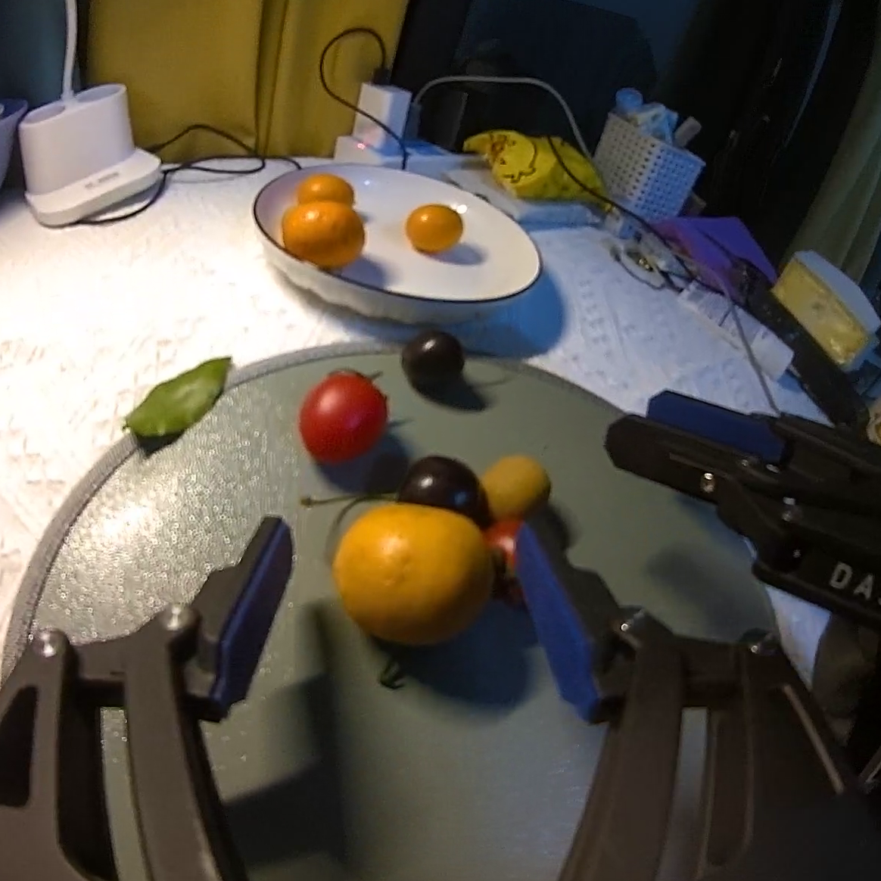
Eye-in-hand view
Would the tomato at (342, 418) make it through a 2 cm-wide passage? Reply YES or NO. NO.
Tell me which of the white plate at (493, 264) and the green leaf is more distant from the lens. The white plate is further away.
